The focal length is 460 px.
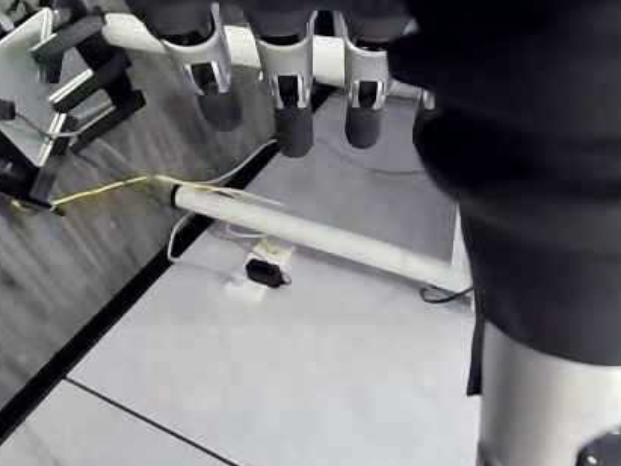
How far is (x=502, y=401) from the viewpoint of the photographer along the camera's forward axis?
6.7cm

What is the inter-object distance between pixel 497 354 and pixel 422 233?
0.917m

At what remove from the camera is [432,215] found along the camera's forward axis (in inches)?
39.21

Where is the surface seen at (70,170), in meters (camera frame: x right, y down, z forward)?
(-0.400, -0.106, 0.796)

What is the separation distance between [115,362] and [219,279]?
22.9cm

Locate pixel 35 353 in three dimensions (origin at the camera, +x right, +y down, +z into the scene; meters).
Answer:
(-0.467, 0.204, 0.833)

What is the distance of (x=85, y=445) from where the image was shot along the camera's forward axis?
747 mm

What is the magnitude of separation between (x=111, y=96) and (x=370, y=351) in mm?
617

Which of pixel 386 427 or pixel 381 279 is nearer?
pixel 386 427

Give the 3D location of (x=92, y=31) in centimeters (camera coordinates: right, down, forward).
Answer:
(-33.7, -31.4, 72.4)

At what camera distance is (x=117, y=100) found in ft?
2.594

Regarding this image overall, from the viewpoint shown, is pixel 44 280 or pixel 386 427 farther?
pixel 44 280

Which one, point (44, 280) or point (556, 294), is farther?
point (44, 280)

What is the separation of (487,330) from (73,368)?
0.916 metres

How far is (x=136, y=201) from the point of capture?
3.051 ft

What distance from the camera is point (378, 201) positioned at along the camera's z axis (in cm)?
105.3

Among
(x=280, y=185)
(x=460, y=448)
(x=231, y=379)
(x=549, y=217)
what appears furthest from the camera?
(x=280, y=185)

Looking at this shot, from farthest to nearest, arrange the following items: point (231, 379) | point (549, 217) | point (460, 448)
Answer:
point (231, 379), point (460, 448), point (549, 217)

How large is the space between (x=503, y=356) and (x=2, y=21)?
2.585 feet

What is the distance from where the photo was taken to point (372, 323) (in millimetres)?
829

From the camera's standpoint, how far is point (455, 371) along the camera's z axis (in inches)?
29.33

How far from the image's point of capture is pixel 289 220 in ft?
2.967

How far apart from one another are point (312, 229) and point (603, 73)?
2.791 ft
